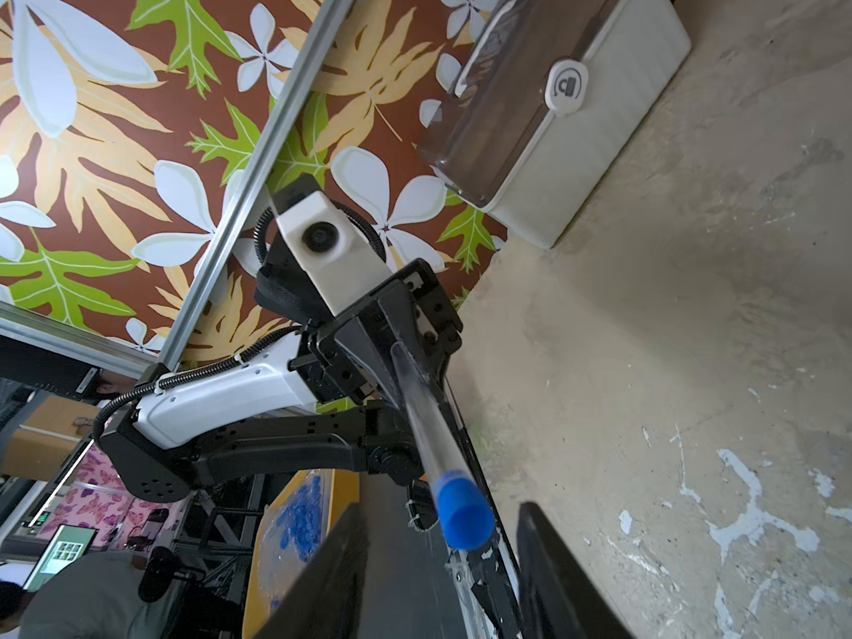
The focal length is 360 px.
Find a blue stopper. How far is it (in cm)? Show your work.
Position in the image: (460, 514)
Edges: (439, 517), (487, 503)
Apparent size = sqrt((487 - 439)^2 + (517 - 503)^2) = 50 px
Real size: about 1.3 cm
Depth = focal length * real size / apparent size = 360 * 1.3 / 50 = 9.4 cm
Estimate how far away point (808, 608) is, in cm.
21.6
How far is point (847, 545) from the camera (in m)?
0.214
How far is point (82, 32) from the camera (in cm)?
44.5
